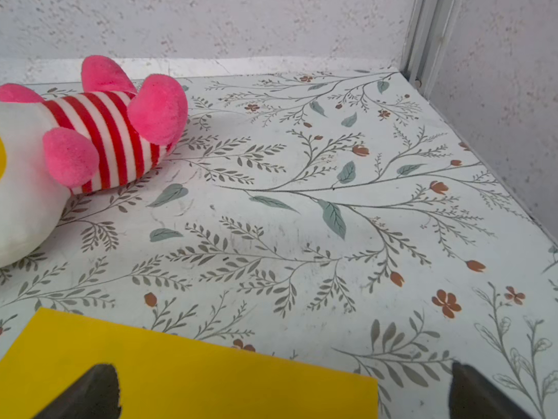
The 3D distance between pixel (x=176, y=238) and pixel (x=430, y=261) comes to 176 mm.
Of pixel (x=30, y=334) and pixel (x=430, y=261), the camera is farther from pixel (x=430, y=261).
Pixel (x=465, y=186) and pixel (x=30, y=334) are 320 mm apart.
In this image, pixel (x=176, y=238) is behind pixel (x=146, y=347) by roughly 50 mm.
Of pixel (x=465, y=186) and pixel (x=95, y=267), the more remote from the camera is pixel (x=465, y=186).
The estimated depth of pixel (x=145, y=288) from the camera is 218 mm.
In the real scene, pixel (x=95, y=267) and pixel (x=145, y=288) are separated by 39 mm, point to point.
